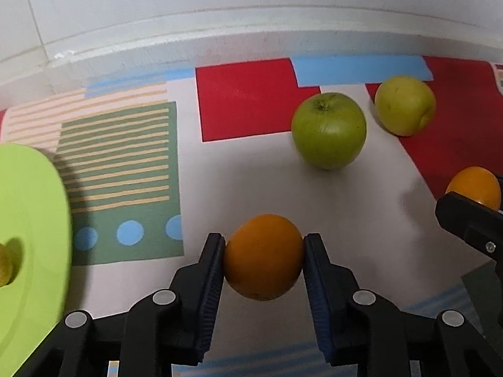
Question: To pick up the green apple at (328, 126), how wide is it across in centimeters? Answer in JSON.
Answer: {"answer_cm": 4.7}

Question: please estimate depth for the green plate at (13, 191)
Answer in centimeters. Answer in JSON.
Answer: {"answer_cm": 16.2}

